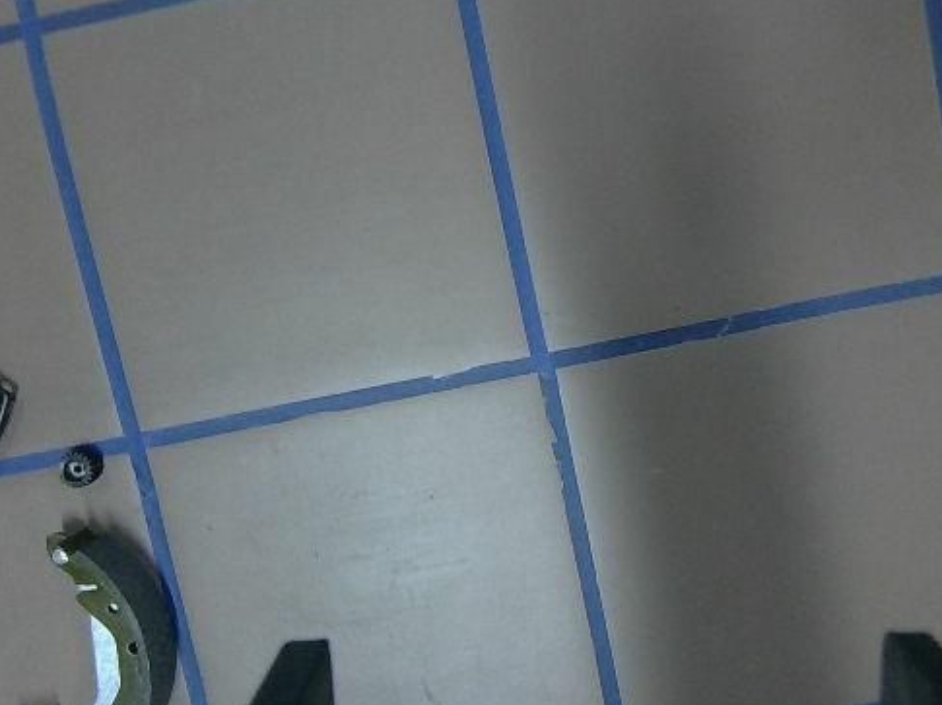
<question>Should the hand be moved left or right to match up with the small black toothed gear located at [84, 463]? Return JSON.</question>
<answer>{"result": "left"}</answer>
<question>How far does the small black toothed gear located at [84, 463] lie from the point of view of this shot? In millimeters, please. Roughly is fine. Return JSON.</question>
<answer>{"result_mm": 512}</answer>
